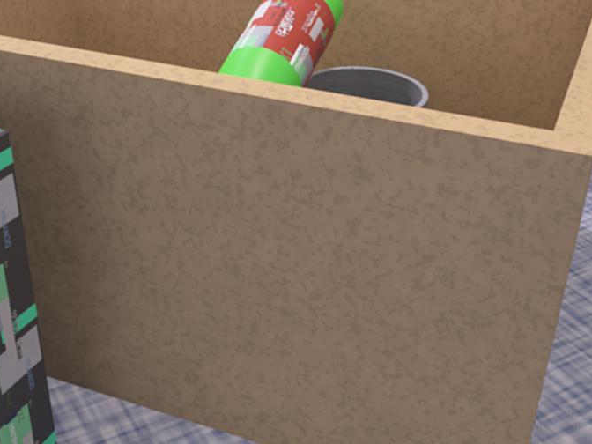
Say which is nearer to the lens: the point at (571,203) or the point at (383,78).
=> point at (571,203)
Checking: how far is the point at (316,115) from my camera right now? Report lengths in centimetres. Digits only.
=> 31
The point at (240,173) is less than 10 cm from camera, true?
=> no
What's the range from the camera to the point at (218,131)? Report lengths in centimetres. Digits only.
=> 33
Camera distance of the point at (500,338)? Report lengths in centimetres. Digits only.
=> 32
